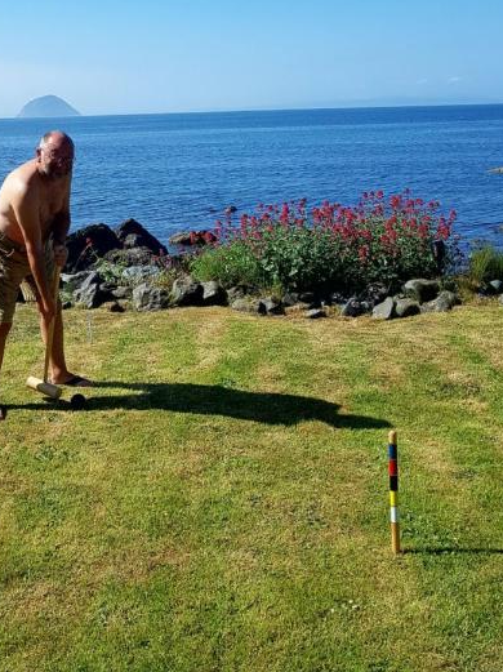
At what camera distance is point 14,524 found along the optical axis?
5.27 meters

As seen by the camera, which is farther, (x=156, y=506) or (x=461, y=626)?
(x=156, y=506)

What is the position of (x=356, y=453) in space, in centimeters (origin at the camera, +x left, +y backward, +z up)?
(-83, -626, -92)

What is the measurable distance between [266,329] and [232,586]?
550 cm

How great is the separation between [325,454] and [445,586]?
183 centimetres

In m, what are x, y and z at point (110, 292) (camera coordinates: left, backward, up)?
(2.16, -12.00, 0.68)

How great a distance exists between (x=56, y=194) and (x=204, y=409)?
2324 millimetres

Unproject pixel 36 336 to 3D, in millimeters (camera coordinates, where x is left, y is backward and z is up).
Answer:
(2570, -9418, 9)

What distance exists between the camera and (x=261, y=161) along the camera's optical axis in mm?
75339

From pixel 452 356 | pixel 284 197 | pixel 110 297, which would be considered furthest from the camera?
pixel 284 197

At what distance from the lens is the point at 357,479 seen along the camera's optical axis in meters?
5.84

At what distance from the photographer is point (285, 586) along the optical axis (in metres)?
4.60

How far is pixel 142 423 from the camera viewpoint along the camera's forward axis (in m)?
6.82

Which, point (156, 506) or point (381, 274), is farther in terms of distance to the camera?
point (381, 274)

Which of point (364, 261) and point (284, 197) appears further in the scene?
point (284, 197)

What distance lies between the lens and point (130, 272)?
1519cm

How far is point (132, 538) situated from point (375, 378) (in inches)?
140

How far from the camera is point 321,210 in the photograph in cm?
1330

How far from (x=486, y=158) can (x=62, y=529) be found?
231 ft

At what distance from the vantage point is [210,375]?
26.4ft

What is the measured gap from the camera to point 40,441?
6495mm

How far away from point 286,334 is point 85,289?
3798 mm

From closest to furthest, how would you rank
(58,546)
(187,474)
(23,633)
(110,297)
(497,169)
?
(23,633), (58,546), (187,474), (110,297), (497,169)
